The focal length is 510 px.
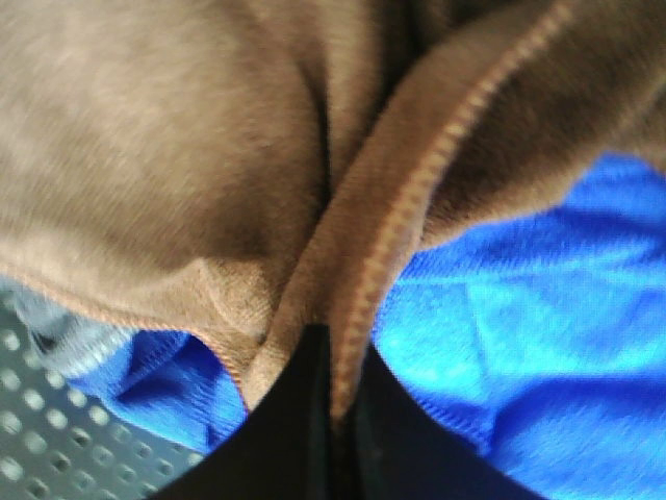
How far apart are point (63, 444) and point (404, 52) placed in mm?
163

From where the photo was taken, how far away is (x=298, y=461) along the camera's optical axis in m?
0.07

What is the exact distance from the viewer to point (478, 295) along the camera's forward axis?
5.87 inches

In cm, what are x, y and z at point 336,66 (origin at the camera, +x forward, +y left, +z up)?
(13.0, -0.1, 4.1)

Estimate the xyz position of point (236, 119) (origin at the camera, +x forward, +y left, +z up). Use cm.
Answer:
(13.6, 2.5, 2.9)

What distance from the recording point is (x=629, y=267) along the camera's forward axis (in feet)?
0.45

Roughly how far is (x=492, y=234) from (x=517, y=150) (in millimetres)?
26

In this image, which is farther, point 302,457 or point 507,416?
point 507,416

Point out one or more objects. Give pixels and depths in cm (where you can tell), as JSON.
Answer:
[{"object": "reddish-brown towel", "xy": [188, 156], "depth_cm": 13.7}, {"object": "blue cloth", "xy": [541, 324], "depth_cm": 14.8}, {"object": "stitched hem", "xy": [416, 199]}]

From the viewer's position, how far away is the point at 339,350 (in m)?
0.10

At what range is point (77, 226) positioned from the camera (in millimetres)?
138

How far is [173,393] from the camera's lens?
0.621ft

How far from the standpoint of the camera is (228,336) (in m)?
0.14

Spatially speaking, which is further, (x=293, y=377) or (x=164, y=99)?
(x=164, y=99)

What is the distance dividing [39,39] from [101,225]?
5.1 cm

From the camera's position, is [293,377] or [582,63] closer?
[293,377]

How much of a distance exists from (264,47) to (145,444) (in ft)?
0.48

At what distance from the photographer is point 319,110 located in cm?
13.6
